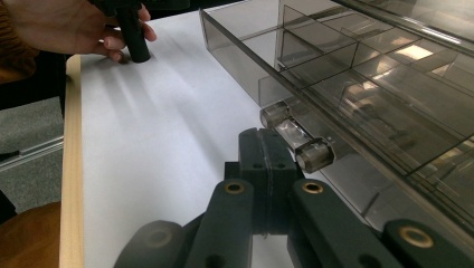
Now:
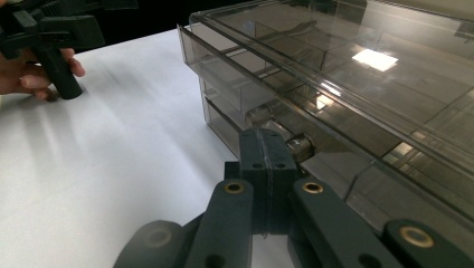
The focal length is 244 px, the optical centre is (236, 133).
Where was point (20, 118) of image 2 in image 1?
[99, 77]
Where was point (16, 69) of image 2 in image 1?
[98, 31]
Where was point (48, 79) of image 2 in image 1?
[124, 42]
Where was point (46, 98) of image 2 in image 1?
[119, 60]
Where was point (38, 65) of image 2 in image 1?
[116, 29]
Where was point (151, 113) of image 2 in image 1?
[217, 79]
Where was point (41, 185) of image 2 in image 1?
[125, 134]
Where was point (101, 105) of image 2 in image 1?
[169, 69]
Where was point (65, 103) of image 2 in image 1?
[136, 66]
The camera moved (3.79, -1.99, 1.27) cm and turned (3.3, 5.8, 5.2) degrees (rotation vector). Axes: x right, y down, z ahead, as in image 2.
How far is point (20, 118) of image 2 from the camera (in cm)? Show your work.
Same point in image 1: (99, 77)
Lens distortion: small
Corrected for the turn = (99, 77) rotated by (-3.3, -5.8, -5.2) degrees = (62, 103)
Shift in x = 62 - 20 = 42 px
Pixels from centre = 62 - 236 = -174 px
Depth = (focal length * move right - pixels from centre * move ahead) / shift = (244 * 3.79 - (-174) * 1.27) / 42 = (924.76 - (-220.98)) / 42 = 1145.74 / 42 = 27.3 cm
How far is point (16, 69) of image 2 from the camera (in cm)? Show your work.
Same point in image 1: (98, 31)
Lens distortion: small
Corrected for the turn = (98, 31) rotated by (-3.3, -5.8, -5.2) degrees = (58, 55)
Shift in x = 58 - 16 = 42 px
Pixels from centre = 58 - 236 = -178 px
Depth = (focal length * move right - pixels from centre * move ahead) / shift = (244 * 3.79 - (-178) * 1.27) / 42 = (924.76 - (-226.06)) / 42 = 1150.82 / 42 = 27.4 cm
